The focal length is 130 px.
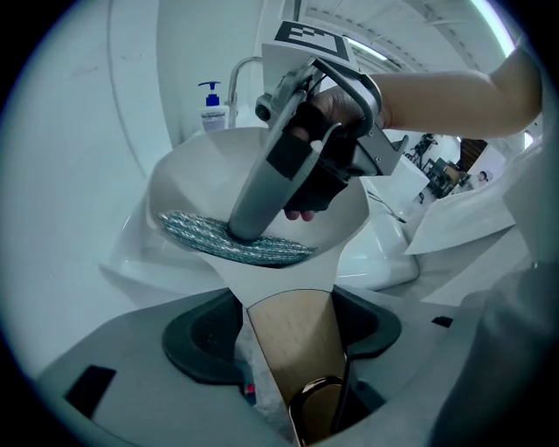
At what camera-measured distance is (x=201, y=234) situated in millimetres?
79

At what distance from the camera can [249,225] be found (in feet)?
0.279

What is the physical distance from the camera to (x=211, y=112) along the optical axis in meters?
0.224

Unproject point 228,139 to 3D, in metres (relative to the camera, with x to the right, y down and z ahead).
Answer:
(-0.104, -0.167, 0.225)

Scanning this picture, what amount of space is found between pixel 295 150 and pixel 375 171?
0.249 ft

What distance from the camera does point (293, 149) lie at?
6.9cm

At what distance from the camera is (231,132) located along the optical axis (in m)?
0.225

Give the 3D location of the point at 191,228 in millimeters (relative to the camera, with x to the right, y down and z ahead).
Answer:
(-58, 3, 77)

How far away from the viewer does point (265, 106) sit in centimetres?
10.2

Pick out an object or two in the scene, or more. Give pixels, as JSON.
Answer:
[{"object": "round cream pan", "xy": [178, 188]}]

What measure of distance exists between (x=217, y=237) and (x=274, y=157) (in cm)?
6.2

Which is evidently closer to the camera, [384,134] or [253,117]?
[384,134]

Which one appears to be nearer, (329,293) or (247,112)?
(329,293)

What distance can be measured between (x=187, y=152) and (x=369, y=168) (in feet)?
0.831

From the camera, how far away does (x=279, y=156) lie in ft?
0.231

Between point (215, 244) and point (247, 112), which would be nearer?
point (215, 244)

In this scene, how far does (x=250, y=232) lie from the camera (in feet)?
0.284

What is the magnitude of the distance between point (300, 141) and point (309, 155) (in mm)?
10
